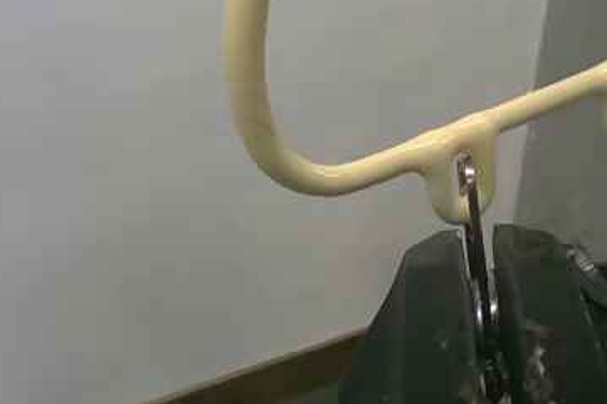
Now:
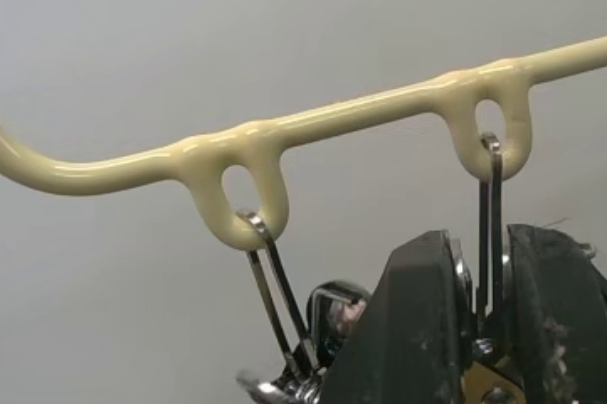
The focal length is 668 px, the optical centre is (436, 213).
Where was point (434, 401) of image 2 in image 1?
on the gripper
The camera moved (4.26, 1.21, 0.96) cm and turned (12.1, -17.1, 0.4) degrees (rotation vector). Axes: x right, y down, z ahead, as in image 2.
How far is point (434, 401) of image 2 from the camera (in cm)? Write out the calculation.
In image 1: it moves with the camera, so can't triangulate
Depth by eye: about 6.7 cm
